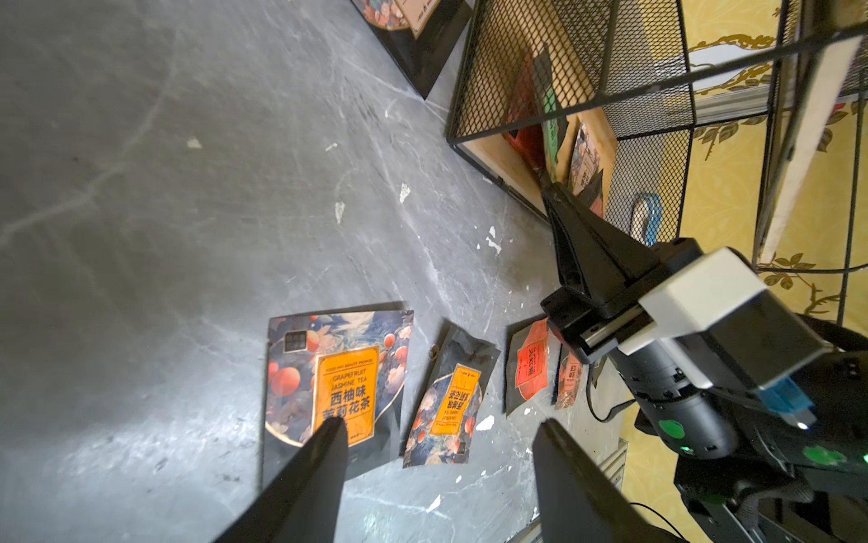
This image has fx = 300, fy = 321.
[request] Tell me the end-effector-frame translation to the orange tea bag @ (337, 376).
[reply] 52 millimetres left / 32 millimetres down / 54 millimetres forward
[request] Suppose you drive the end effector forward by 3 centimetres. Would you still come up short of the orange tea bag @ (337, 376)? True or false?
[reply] True
